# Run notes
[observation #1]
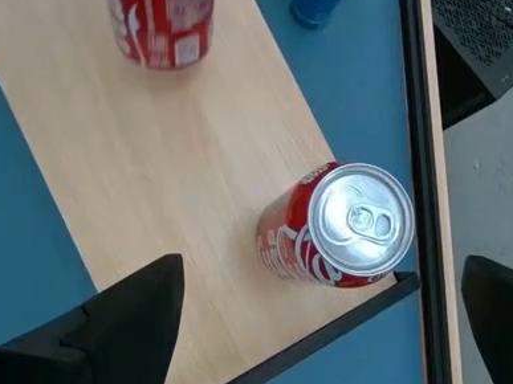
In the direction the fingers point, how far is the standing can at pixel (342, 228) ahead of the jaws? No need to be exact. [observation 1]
0.09 metres

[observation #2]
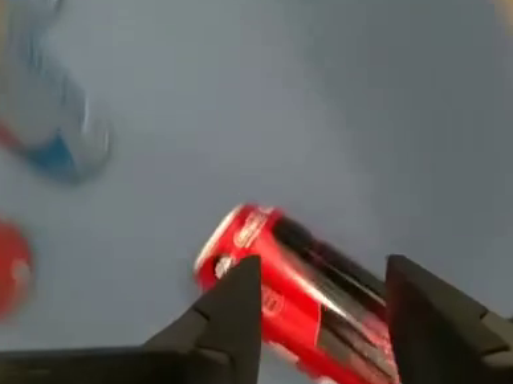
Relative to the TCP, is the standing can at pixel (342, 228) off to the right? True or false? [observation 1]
True

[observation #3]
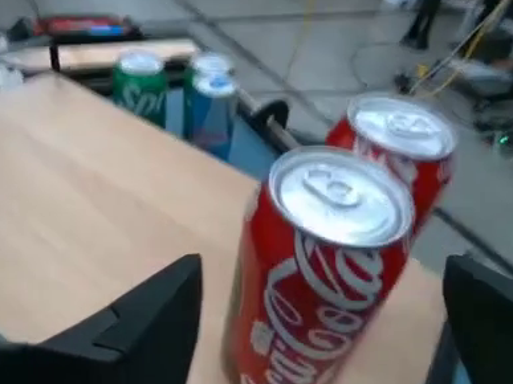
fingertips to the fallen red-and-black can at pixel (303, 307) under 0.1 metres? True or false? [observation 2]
True

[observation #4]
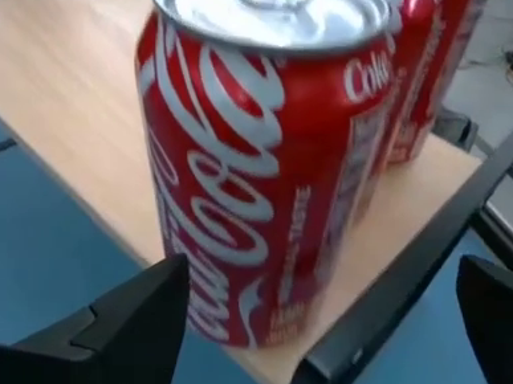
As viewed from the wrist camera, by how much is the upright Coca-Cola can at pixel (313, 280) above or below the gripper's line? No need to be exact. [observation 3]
Down 0.02 metres

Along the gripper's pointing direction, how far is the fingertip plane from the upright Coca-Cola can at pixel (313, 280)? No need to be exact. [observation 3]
0.03 metres

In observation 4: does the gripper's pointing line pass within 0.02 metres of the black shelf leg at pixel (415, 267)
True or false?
False

